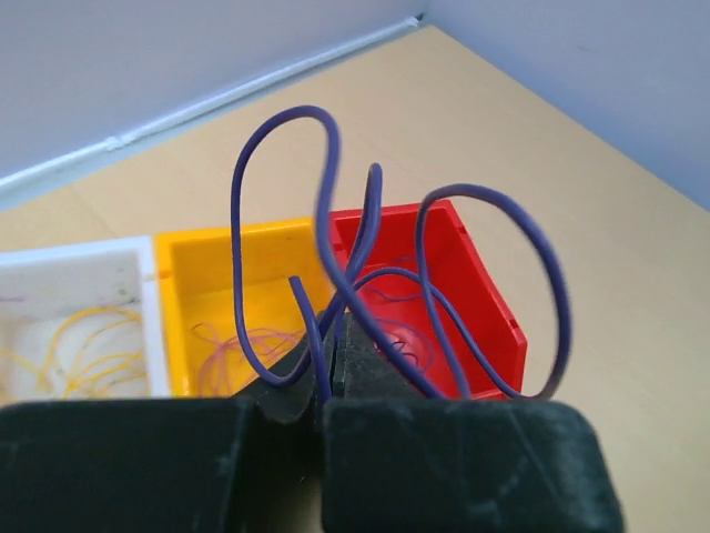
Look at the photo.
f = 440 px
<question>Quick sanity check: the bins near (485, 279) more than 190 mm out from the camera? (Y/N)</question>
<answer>Y</answer>
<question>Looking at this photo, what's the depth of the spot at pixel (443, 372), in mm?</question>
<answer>373 mm</answer>
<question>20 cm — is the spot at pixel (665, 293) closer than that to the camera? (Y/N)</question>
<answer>N</answer>
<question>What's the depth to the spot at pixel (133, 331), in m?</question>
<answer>0.333 m</answer>
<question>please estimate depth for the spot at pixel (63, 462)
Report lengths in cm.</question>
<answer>3.2 cm</answer>
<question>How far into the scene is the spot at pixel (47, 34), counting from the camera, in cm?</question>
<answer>33.8 cm</answer>
